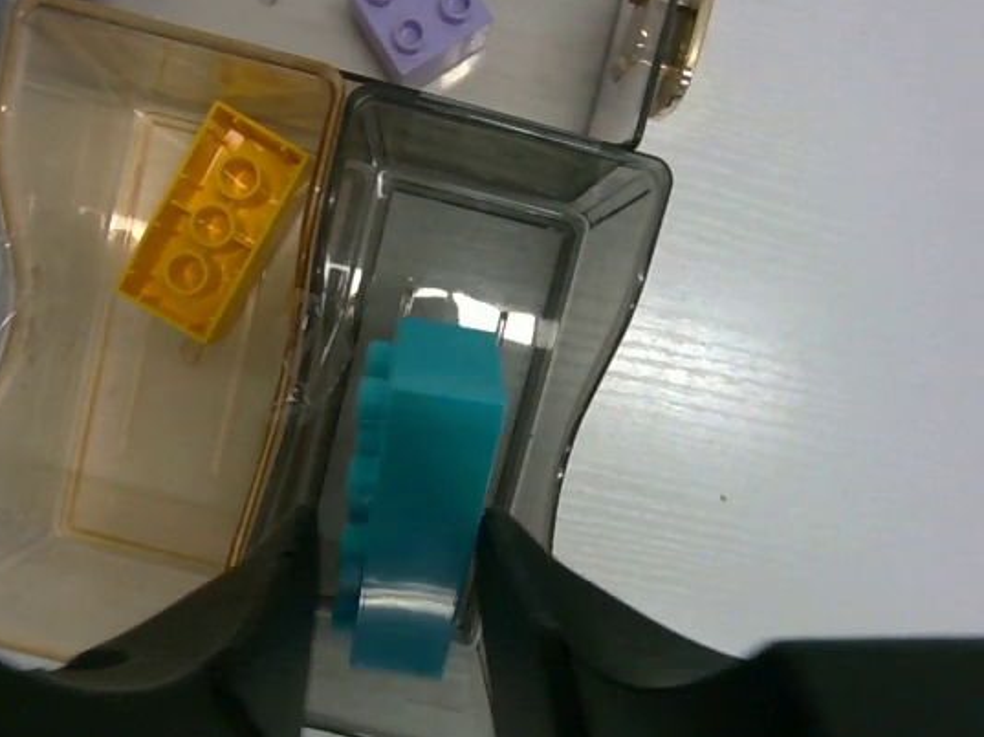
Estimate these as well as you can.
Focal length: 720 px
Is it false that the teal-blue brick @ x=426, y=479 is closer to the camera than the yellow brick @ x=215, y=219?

no

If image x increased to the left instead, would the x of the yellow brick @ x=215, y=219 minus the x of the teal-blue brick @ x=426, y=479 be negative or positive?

positive

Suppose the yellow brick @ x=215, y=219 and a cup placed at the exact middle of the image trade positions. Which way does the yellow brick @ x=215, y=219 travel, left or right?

right

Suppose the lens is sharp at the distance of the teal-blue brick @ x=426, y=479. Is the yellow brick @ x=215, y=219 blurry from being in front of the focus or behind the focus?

behind the focus

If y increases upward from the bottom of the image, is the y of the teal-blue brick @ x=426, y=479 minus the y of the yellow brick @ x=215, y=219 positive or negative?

negative

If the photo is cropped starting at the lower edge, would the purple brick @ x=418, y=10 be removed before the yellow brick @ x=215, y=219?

no

